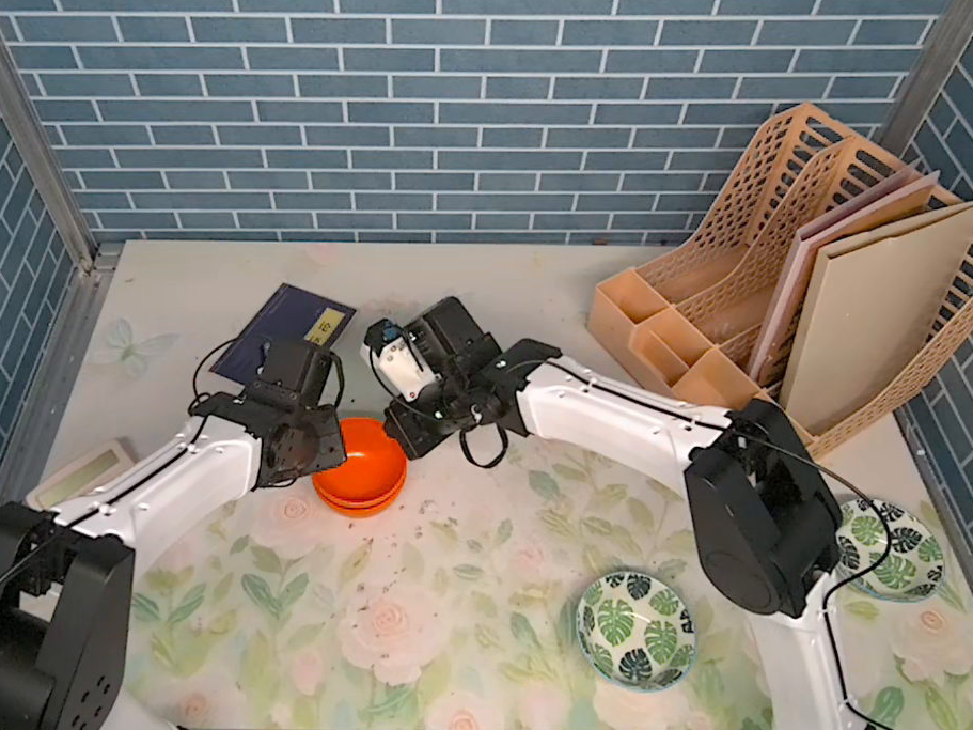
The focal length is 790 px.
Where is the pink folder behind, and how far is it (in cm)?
(771, 353), 94.0 cm
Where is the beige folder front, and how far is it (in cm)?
(875, 297), 96.5 cm
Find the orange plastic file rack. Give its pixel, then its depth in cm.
(692, 315), 110.2 cm
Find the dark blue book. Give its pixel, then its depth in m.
(289, 312), 1.144 m
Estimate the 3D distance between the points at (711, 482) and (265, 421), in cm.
35.0
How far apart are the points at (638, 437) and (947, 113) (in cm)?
75.0
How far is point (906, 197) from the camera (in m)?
0.891
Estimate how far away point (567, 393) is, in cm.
65.5
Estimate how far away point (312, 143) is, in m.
1.120
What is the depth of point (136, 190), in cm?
118.5
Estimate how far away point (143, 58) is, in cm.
101.3
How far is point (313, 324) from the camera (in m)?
1.122
